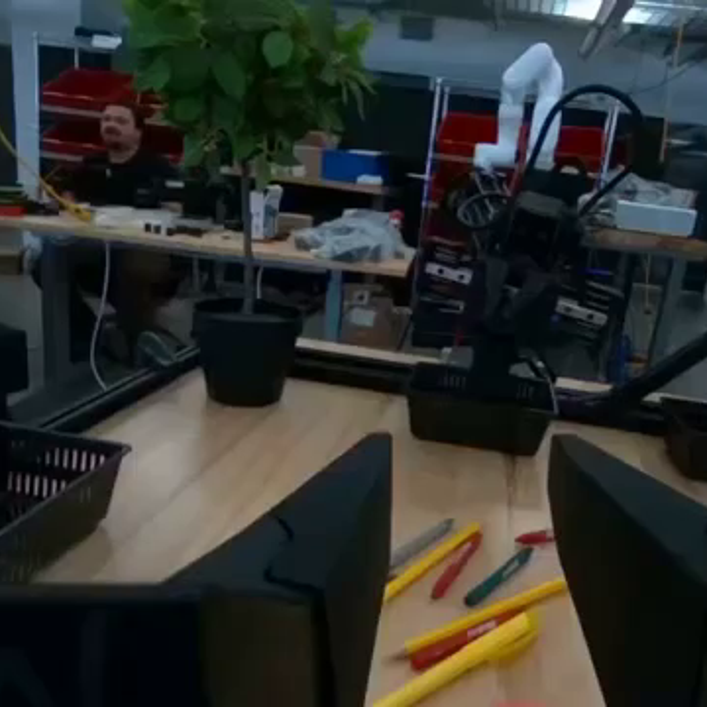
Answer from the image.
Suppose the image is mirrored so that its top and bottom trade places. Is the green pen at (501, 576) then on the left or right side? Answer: Right.
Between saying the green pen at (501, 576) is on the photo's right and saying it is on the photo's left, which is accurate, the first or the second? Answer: The first.
